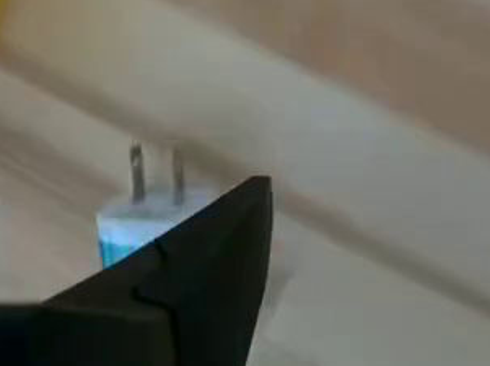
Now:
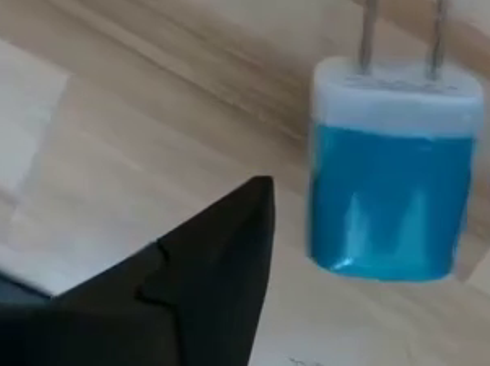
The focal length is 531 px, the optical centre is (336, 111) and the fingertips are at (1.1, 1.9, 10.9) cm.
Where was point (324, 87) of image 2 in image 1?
[101, 220]
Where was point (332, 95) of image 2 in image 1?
[105, 225]
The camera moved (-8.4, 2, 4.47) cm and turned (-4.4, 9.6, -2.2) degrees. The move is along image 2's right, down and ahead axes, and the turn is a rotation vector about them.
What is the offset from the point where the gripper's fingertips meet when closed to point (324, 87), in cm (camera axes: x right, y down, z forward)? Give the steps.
In image 1: (101, 220)
Lens distortion: small
With the camera's turn undone = (101, 220) rotated by (4.4, -9.6, 2.2) degrees = (-15, 175)
Shift in x = -15 - 324 = -339 px
Pixels from centre = -15 - 336 = -351 px
Depth = (focal length * move right - pixels from centre * move ahead) / shift = (531 * (-8.4) - (-351) * 4.47) / (-339) = (-4460.4 - (-1568.97)) / (-339) = -2891.43 / (-339) = 8.5 cm
Right of the camera = (x - centre x) * depth / focal length = (324 - 336) * 8.5 / 531 = -0.2 cm
Down from the camera = (y - centre y) * depth / focal length = (87 - 111) * 8.5 / 531 = -0.4 cm
From the fingertips = (right, down, depth) - fingertips = (-0.2, -0.4, 8.5) - (1.1, 1.9, 10.9) = (-1.3, -2.3, -2.4) cm
Between the fingers? no
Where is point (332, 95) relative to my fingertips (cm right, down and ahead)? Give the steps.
In image 1: (105, 225)
Lens distortion: small
With the camera's turn undone = (105, 225) rotated by (4.4, -9.6, 2.2) degrees = (-10, 180)
Shift in x = -10 - 332 = -342 px
Pixels from centre = -10 - 336 = -346 px
Depth = (focal length * move right - pixels from centre * move ahead) / shift = (531 * (-8.4) - (-346) * 4.47) / (-342) = (-4460.4 - (-1546.62)) / (-342) = -2913.78 / (-342) = 8.5 cm
Right of the camera = (x - centre x) * depth / focal length = (332 - 336) * 8.5 / 531 = -0.1 cm
Down from the camera = (y - centre y) * depth / focal length = (95 - 111) * 8.5 / 531 = -0.3 cm
From the fingertips = (right, down, depth) - fingertips = (-0.1, -0.3, 8.5) - (1.1, 1.9, 10.9) = (-1.2, -2.2, -2.4) cm
Between the fingers? no
